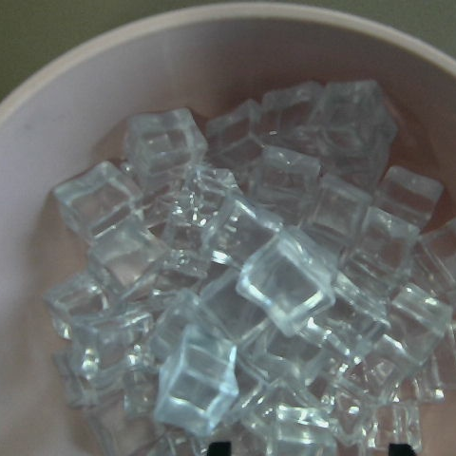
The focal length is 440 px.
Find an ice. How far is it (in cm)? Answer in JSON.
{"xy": [96, 199], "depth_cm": 16.4}
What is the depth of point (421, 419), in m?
0.185
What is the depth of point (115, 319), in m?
0.167
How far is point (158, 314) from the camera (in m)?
0.167
